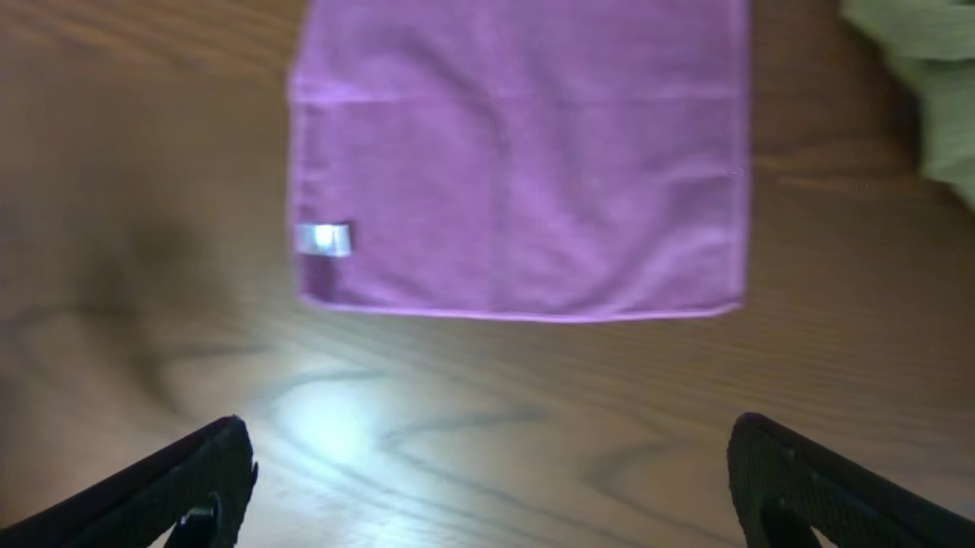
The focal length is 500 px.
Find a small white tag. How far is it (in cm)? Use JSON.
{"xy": [323, 241], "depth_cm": 34.3}
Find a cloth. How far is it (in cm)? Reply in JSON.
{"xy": [520, 128], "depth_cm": 32.6}
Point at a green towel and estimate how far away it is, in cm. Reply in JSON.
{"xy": [922, 29], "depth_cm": 27.0}
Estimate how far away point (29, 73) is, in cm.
36.8
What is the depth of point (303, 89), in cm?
34.4
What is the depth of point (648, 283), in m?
0.32
